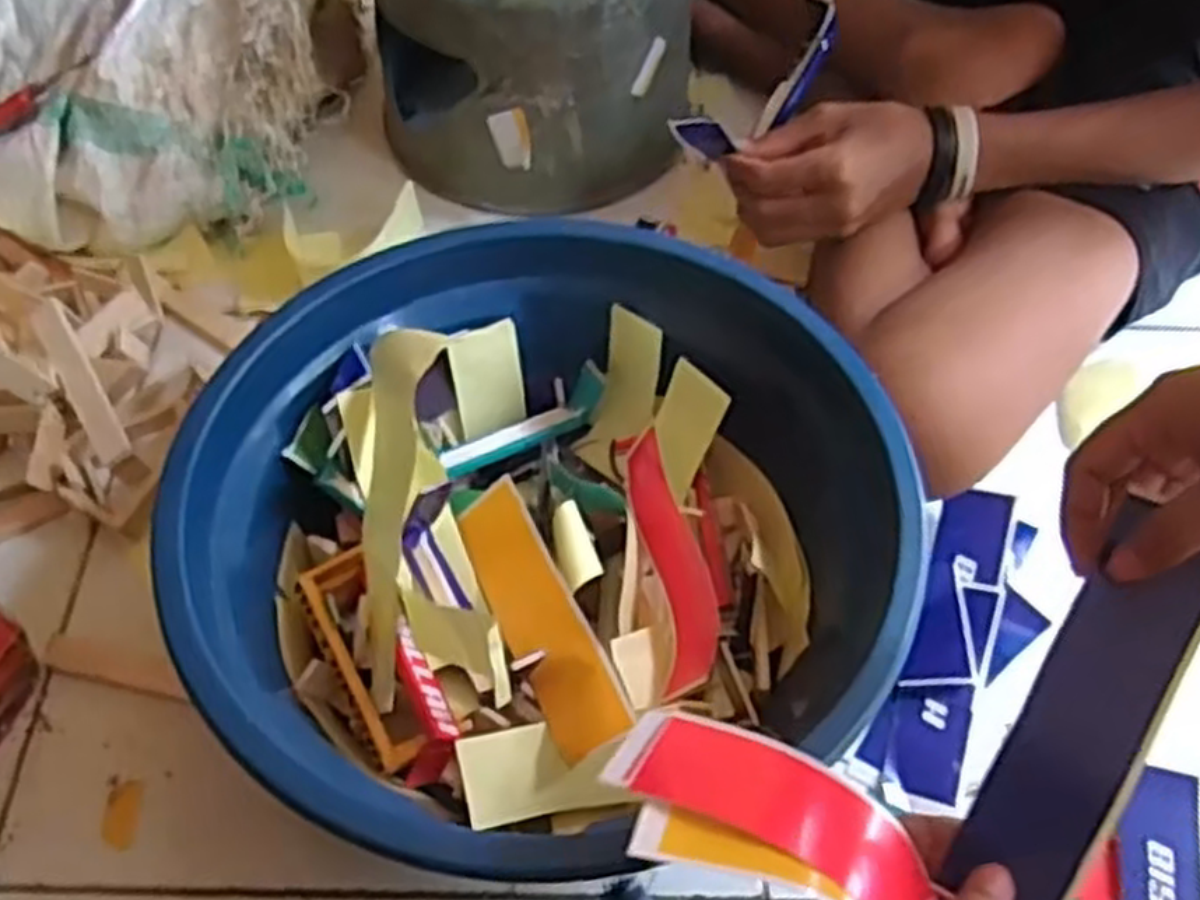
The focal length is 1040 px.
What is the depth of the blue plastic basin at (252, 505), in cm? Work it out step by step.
Edges: (153, 550), (929, 550)
Real size ≈ 41.3 cm
Apparent size = 929 − 153 = 776 px
Distance = focal length × real size ÷ apparent size = 1040 × 41.3 ÷ 776 = 55.4 cm
